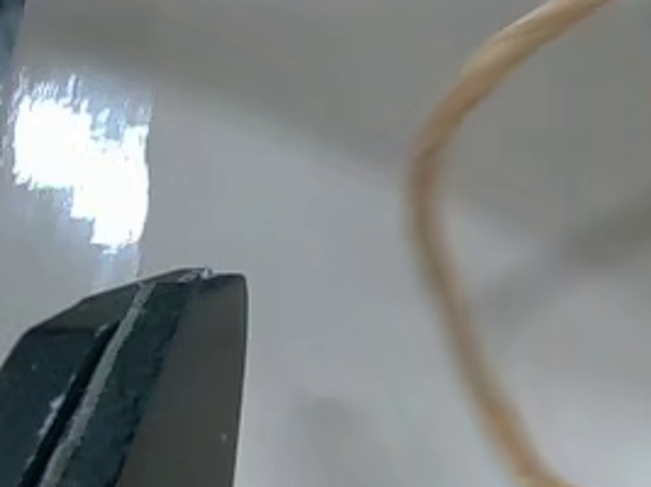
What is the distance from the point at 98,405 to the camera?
7.0cm

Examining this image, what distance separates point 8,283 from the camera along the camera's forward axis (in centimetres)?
17.1

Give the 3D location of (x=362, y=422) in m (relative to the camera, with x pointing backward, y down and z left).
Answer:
(-0.144, 0.027, -0.006)

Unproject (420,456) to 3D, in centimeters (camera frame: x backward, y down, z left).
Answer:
(-14.0, 3.1, -1.4)

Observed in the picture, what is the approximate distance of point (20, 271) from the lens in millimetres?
173

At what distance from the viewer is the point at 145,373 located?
0.073m

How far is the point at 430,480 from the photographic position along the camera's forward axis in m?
0.138

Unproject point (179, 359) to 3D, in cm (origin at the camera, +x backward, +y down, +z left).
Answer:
(-7.9, 0.9, 1.1)

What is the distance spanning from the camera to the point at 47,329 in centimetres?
7.9

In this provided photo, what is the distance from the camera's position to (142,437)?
0.227ft

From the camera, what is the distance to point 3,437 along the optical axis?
0.067m

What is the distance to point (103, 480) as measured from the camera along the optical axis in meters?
0.064
